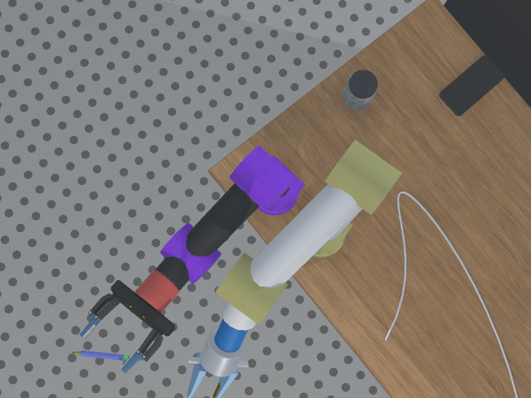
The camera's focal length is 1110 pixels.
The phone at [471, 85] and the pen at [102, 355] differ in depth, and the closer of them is the pen.
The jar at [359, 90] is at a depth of 237 centimeters.
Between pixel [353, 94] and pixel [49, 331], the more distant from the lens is pixel [49, 331].
